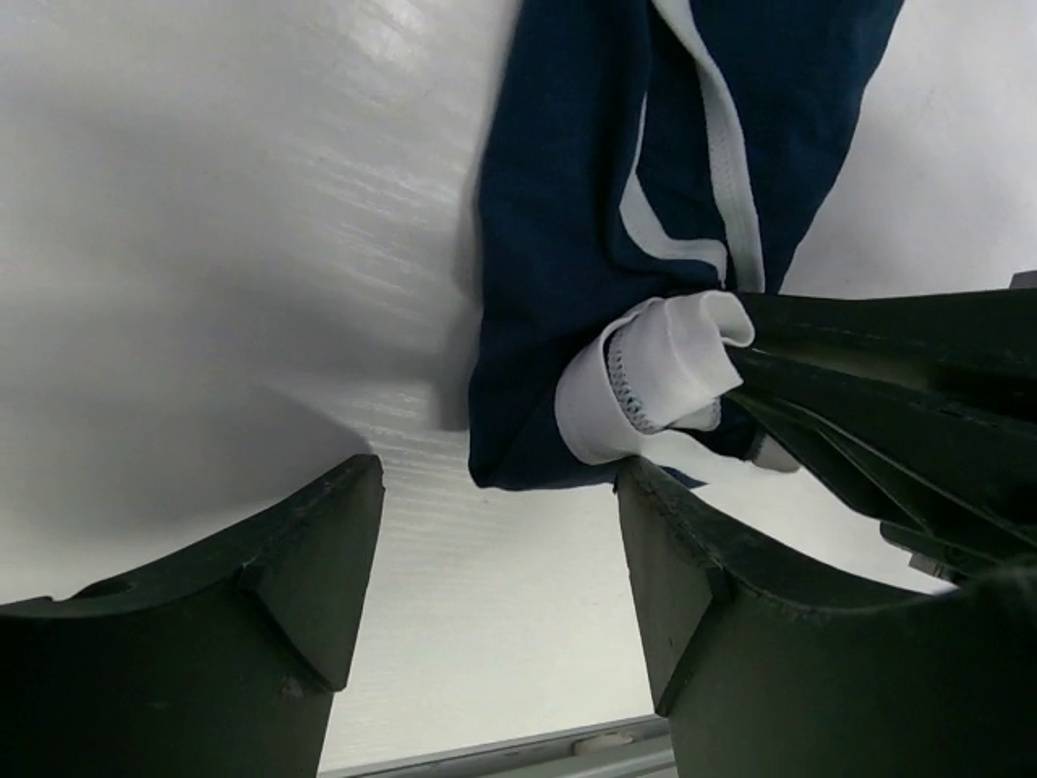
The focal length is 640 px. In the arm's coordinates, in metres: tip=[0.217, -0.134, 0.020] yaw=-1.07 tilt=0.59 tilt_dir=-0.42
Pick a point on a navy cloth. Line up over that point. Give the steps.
Navy cloth: pixel (563, 268)
Going straight down, the gripper lands at: (486, 453)
Gap right in the picture ≈ 0.020 m
Gap up in the picture ≈ 0.043 m
Picture right, in the arm's axes = (cos(yaw), sin(yaw)) = (cos(-1.07), sin(-1.07)) = (0.480, -0.877)
Picture up, in the arm's axes = (-sin(yaw), cos(yaw)) = (0.877, 0.480)
Move = gap right × picture right + gap up × picture up = 0.020 × (0.480, -0.877) + 0.043 × (0.877, 0.480) = (0.047, 0.003) m
Goal = tip + move = (0.217, -0.134) + (0.047, 0.003) = (0.264, -0.131) m
Length of the move = √(0.047² + 0.003²) = 0.047 m
Lined up before moving (within 0.02 m)? 0.047 ≥ 0.02, so no
